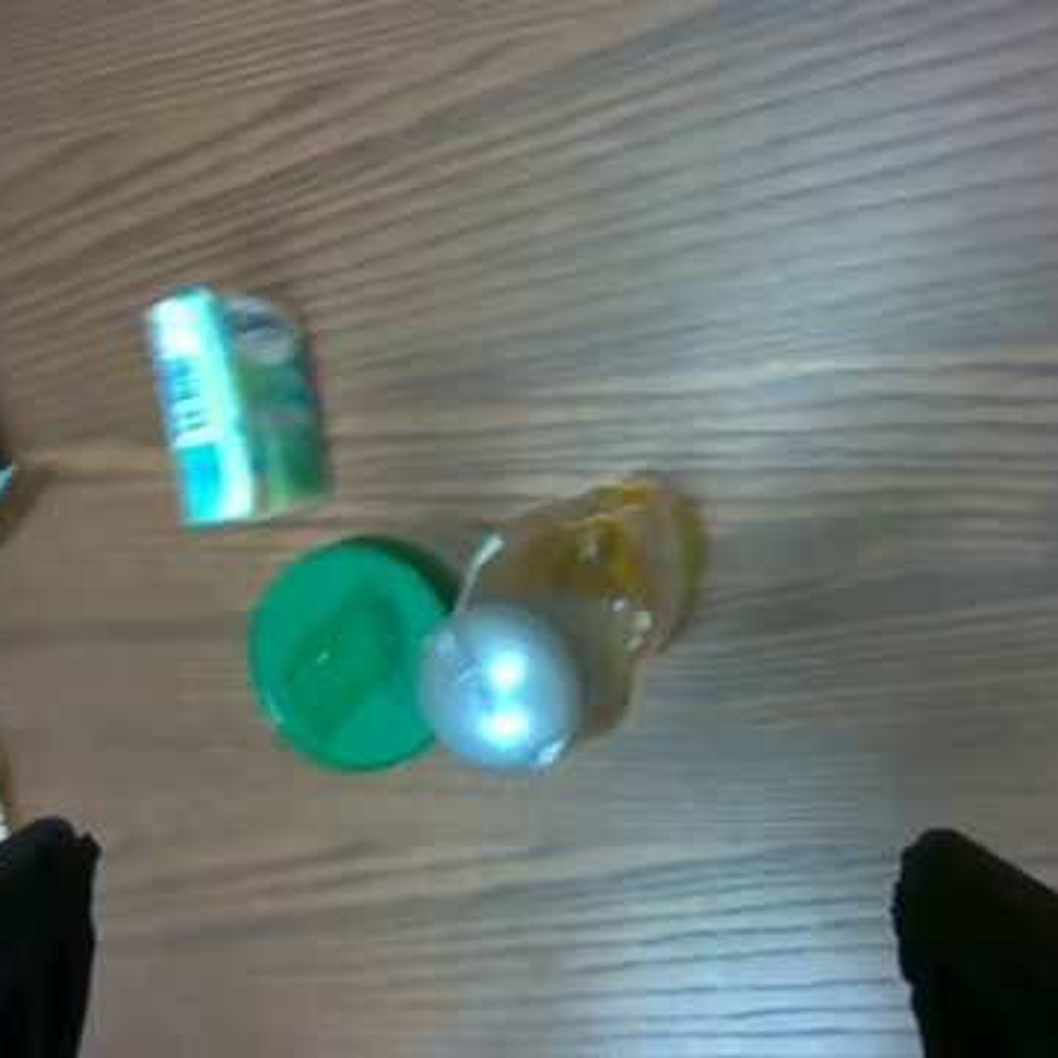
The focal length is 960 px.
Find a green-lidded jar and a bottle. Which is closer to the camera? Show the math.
Green-lidded jar: at (357, 603), depth ~ 26.6 cm
Bottle: at (565, 618), depth ~ 18.0 cm
Comparison: 18.0 < 26.6
Closer: bottle
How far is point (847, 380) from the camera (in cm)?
30.5
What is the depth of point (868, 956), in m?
0.32
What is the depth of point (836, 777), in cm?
31.7
